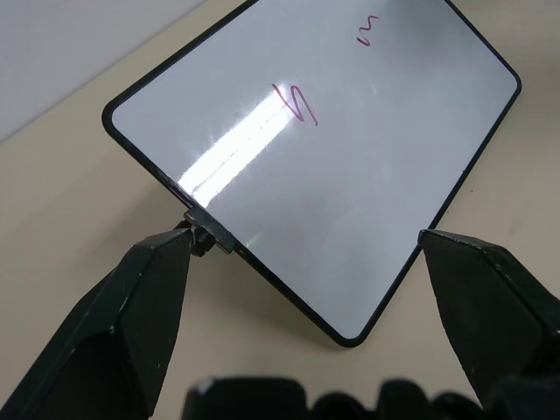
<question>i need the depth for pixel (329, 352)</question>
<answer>20.1 centimeters.</answer>
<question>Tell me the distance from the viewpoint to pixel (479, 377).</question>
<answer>7.3 centimeters.</answer>
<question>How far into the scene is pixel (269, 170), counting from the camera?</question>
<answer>19.6 centimeters.</answer>
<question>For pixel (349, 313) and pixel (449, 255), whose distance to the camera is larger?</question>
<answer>Pixel (349, 313).</answer>
